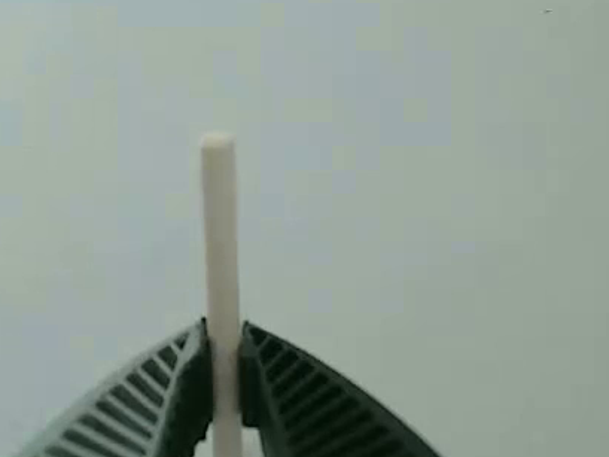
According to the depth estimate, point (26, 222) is 486 mm from the camera.
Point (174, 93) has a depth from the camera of 479 mm.
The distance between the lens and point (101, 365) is 480 mm.
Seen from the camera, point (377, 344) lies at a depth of 466 mm.
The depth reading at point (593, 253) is 456 mm.
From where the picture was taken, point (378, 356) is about 466 mm away.
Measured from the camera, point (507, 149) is 461 mm away.
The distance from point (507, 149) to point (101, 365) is 322 mm.
